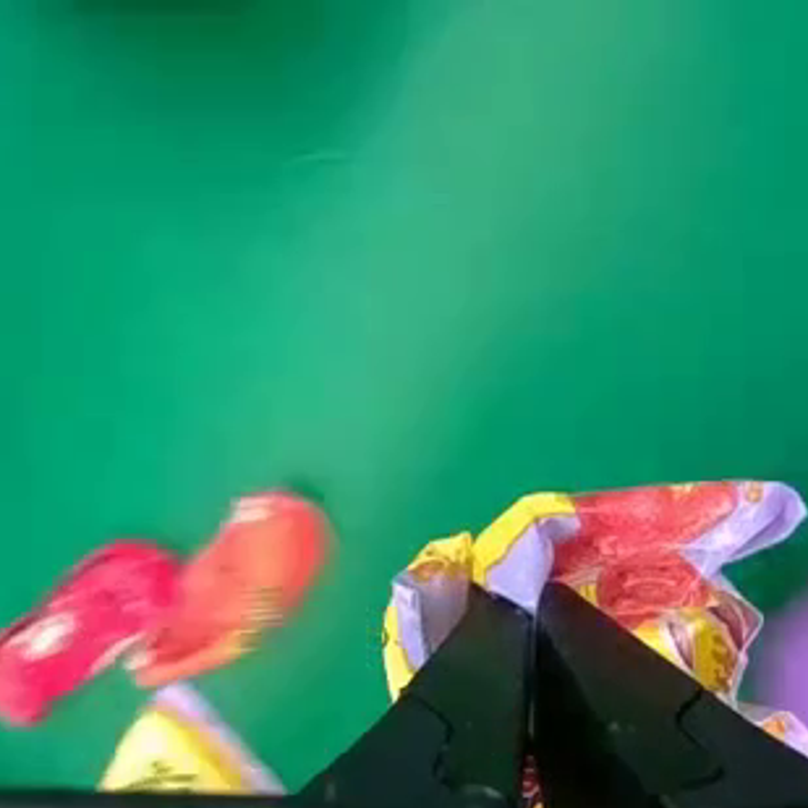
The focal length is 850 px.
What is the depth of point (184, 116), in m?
0.291
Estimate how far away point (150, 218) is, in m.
0.295
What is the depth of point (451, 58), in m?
0.284
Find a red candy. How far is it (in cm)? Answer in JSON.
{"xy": [160, 602], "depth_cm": 29.3}
